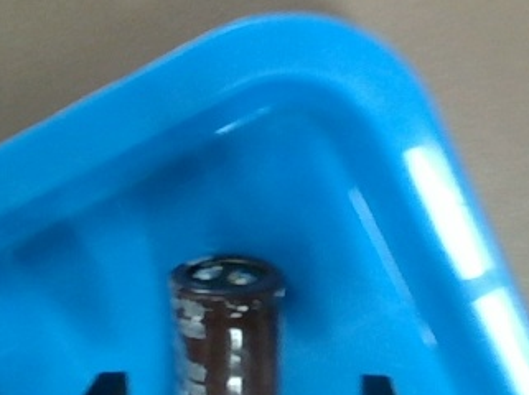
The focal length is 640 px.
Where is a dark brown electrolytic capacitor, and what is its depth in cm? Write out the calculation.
Location: (228, 379)
Opposite edges: (179, 384), (277, 380)
Size in pixels = sqrt((277 - 179)**2 + (384 - 380)**2) = 98 px
Actual size ~ 2.6 cm
Depth = focal length * actual size / size in pixels = 640 * 2.6 / 98 = 17.0 cm
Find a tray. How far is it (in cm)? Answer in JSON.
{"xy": [328, 60], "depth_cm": 13.5}
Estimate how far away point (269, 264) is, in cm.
17.6
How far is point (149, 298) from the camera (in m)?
0.181
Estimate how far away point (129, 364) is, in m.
0.186
